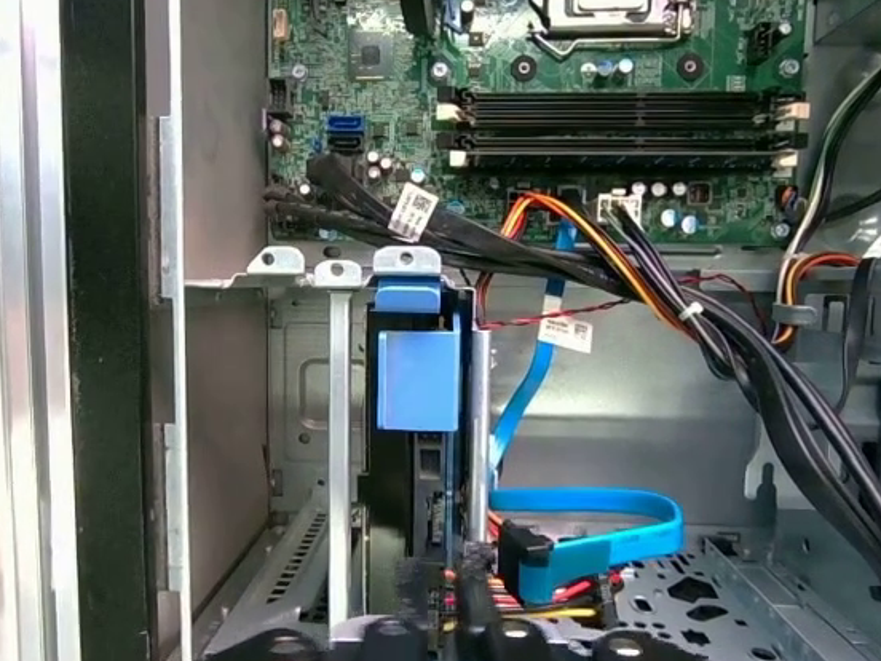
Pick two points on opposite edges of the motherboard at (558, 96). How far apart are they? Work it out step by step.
True size ≈ 23.5 cm
Edge pixels: (270, 96), (801, 96)
Apparent size = 801 - 270 = 531 px
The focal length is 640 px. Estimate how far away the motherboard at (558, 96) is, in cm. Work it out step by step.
Depth = focal length × true size / apparent size = 640 × 23.5 / 531 = 28.3 cm
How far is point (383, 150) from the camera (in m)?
0.296
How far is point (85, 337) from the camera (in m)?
0.153
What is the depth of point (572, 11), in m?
0.281
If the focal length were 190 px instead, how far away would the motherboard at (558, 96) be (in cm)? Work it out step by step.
Depth = focal length × true size / apparent size = 190 × 23.5 / 531 = 8.4 cm
